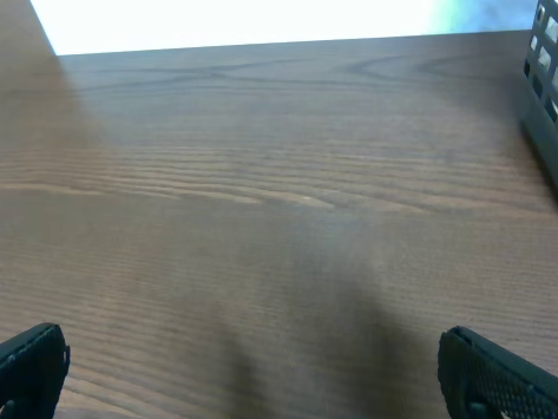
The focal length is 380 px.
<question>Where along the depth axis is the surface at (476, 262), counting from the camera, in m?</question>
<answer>0.272m</answer>
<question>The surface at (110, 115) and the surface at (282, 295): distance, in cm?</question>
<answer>35.7cm</answer>
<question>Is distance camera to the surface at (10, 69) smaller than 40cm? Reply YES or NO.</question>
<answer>NO</answer>
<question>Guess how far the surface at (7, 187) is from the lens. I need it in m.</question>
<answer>0.388m</answer>
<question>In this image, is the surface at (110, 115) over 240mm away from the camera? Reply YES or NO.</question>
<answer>YES</answer>
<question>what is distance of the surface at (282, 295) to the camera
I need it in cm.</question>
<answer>26.5cm</answer>
